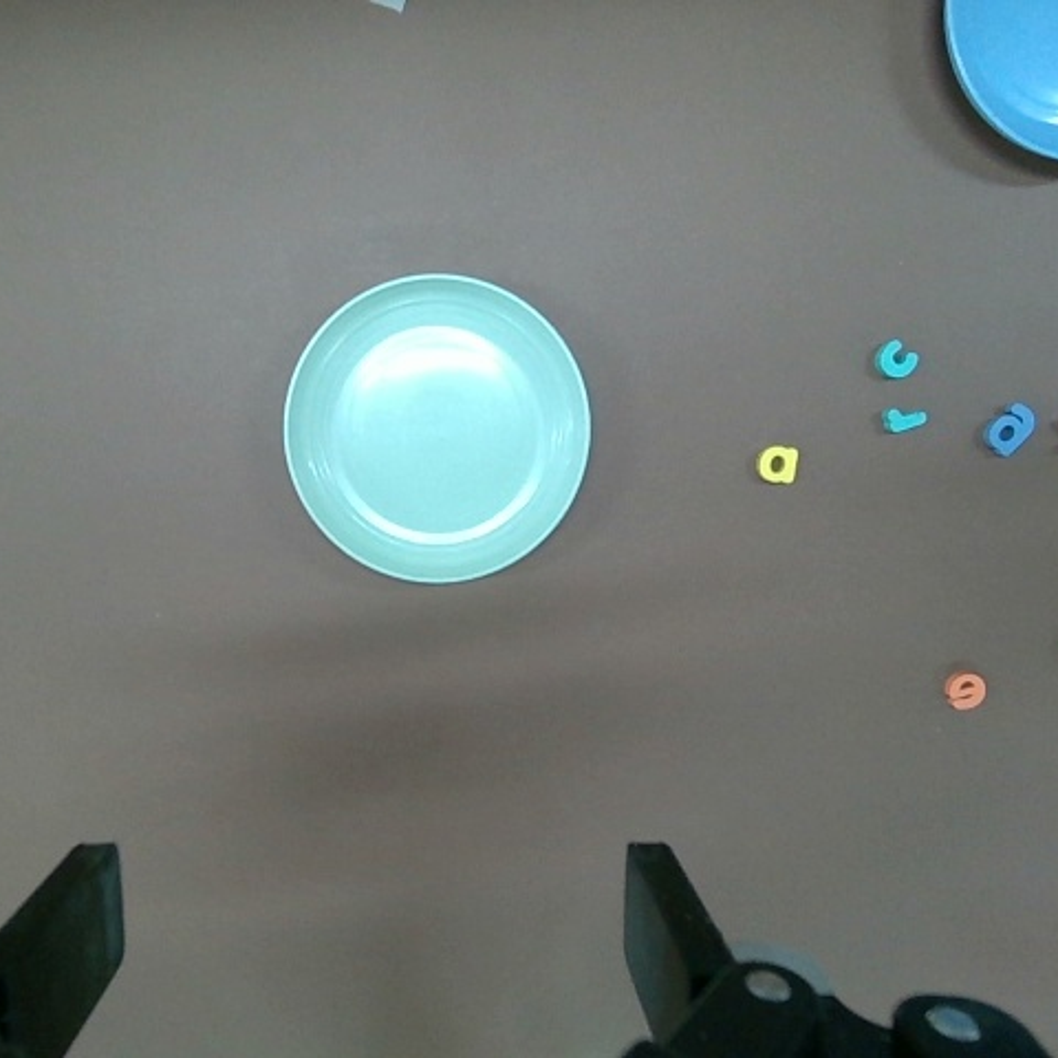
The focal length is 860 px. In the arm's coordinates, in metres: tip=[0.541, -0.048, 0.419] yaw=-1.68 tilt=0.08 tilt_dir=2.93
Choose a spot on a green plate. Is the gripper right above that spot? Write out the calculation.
Green plate: at (435, 397)
Where the gripper would land: (420, 528)
Error right in the picture ≈ 0.012 m
Error up in the picture ≈ 0.087 m
Picture right, in the arm's axes = (cos(yaw), sin(yaw)) = (cos(-1.68), sin(-1.68)) = (-0.109, -0.994)
Picture up, in the arm's axes = (-sin(yaw), cos(yaw)) = (0.994, -0.109)
Move = error right × picture right + error up × picture up = 0.012 × (-0.109, -0.994) + 0.087 × (0.994, -0.109) = (0.085, -0.021) m
Target = tip + move = (0.541, -0.048) + (0.085, -0.021) = (0.626, -0.069) m
Distance to move = √(0.085² + (-0.021)²) = 0.088 m
Lined up (within 0.02 m)? 0.088 ≥ 0.02, so no
